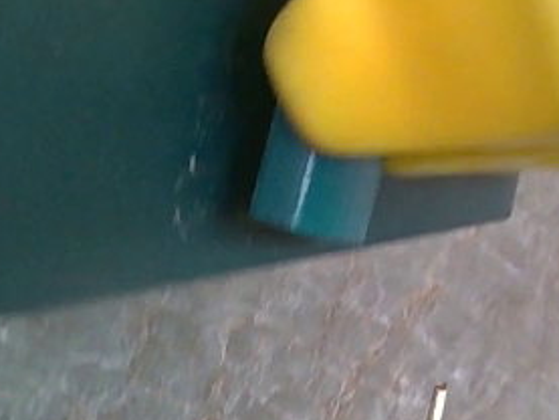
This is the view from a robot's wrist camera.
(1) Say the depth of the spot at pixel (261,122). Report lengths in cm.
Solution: 10.4 cm
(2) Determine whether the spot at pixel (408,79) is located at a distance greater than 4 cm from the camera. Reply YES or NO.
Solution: YES
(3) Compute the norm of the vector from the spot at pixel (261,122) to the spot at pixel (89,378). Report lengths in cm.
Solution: 10.6 cm
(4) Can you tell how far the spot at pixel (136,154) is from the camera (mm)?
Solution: 91 mm
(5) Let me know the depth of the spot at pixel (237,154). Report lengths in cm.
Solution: 10.2 cm
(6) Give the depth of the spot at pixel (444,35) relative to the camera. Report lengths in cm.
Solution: 8.2 cm
